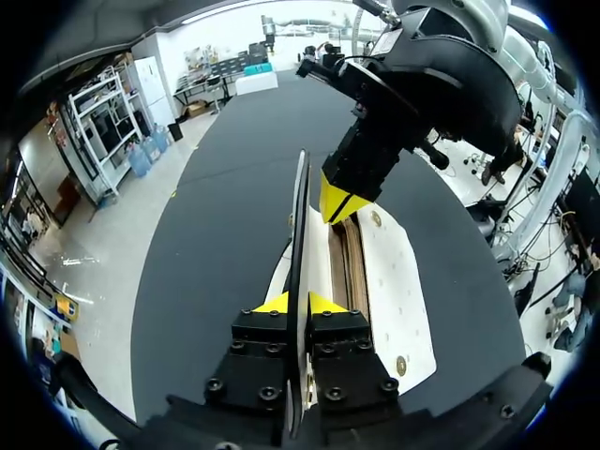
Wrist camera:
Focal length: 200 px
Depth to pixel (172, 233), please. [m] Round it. 0.37 m
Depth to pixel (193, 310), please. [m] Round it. 0.26 m
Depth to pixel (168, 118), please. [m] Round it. 3.52 m
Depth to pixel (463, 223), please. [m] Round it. 0.31 m
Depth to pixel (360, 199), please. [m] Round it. 0.16 m
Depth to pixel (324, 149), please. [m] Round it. 0.51 m
